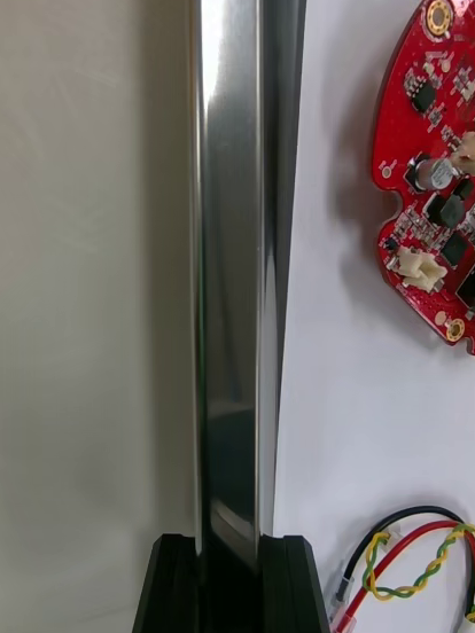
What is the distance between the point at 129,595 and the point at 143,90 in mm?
117

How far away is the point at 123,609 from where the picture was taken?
10.9 cm

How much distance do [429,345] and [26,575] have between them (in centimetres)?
11.5

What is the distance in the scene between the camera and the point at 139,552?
0.108 metres

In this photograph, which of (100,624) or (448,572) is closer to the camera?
(100,624)

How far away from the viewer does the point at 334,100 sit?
0.104m

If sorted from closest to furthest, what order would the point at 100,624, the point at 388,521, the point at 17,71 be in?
the point at 17,71
the point at 100,624
the point at 388,521

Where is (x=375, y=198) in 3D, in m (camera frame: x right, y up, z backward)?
(0.034, 0.029, -0.113)

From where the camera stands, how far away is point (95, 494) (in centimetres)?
10.2

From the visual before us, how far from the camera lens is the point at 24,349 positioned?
94mm

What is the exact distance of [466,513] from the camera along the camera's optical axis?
5.36 inches

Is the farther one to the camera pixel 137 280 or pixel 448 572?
pixel 448 572

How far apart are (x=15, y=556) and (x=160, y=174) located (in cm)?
9.1

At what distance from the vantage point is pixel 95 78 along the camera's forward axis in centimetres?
9.0

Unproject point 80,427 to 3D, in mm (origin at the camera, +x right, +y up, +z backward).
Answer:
(-35, -25, -99)

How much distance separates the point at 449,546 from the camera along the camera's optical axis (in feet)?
0.445

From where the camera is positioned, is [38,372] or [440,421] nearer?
[38,372]

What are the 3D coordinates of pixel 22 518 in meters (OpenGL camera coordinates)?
(-0.048, -0.045, -0.099)

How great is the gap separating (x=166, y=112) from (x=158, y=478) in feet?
0.271

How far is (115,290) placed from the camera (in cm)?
9.7

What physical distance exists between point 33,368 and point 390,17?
0.376 ft

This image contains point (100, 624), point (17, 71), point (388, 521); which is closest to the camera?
point (17, 71)

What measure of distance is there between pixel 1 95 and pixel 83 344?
0.166 feet
